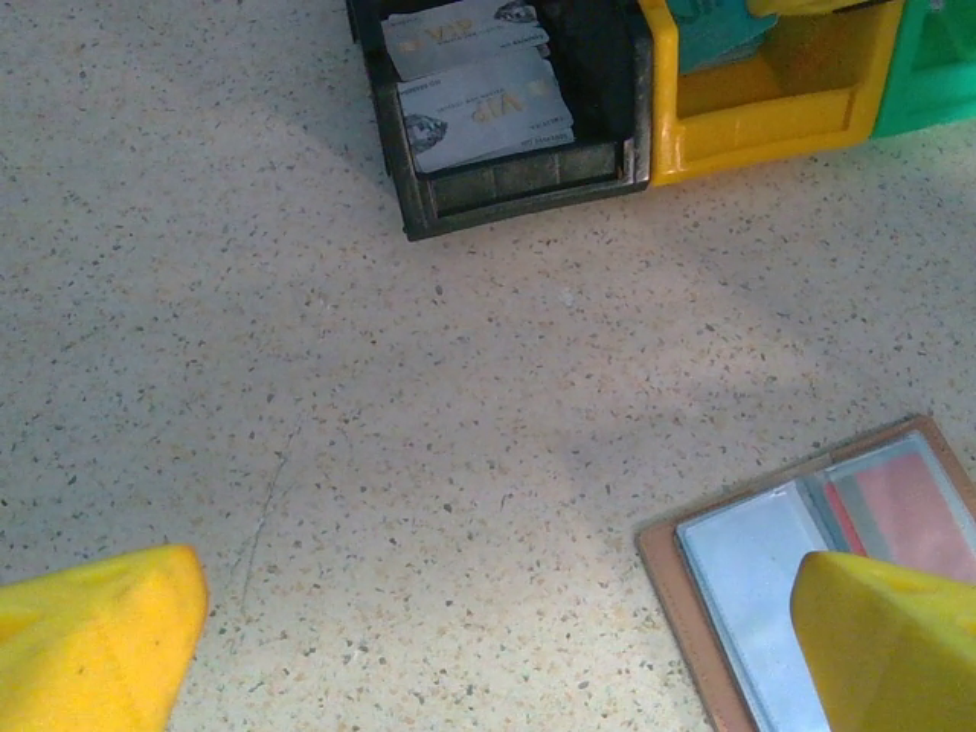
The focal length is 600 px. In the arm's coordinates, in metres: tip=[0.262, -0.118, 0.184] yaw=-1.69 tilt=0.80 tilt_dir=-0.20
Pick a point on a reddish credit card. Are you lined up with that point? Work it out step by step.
Reddish credit card: pixel (908, 513)
Where the gripper would land if it went straight down: (465, 569)
Gap right in the picture ≈ 0.198 m
Gap up in the picture ≈ 0.024 m
Picture right, in the arm's axes = (cos(yaw), sin(yaw)) = (cos(-1.69), sin(-1.69)) = (-0.119, -0.993)
Picture up, in the arm's axes = (-sin(yaw), cos(yaw)) = (0.993, -0.119)
Move = gap right · picture right + gap up · picture up = 0.198 · (-0.119, -0.993) + 0.024 · (0.993, -0.119) = (0.000, -0.199) m
New position = tip + move = (0.262, -0.118) + (0.000, -0.199) = (0.262, -0.317) m
Length of the move = √(0.000² + (-0.199)²) = 0.199 m
Lined up (within 0.02 m)? 0.199 ≥ 0.02, so no
